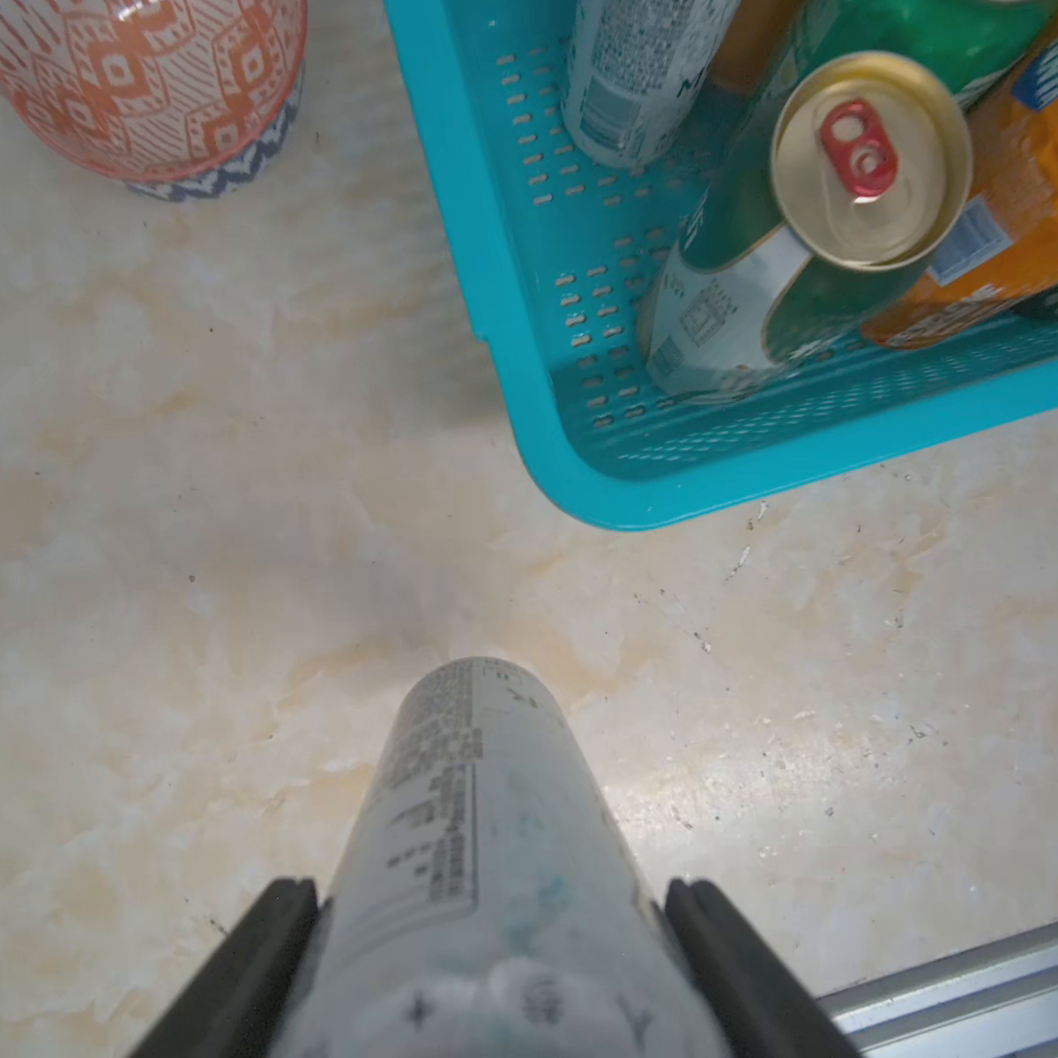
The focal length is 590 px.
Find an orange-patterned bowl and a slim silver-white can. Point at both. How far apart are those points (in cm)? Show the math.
Orange-patterned bowl: pixel (156, 90), depth ≈ 19.6 cm
Slim silver-white can: pixel (644, 46), depth ≈ 20.8 cm
Offset in the image plane ≈ 16.6 cm
Depth offset = 20.8 - 19.6 = 1.2 cm
Straight-line distance = √(offset in the image plane² + depth offset²) = √(16.6² + 1.2²) = 16.6 cm
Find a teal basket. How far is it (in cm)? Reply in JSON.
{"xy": [562, 229], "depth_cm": 27.1}
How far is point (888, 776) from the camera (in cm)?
27.2
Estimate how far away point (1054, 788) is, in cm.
27.4
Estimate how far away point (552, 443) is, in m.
0.167
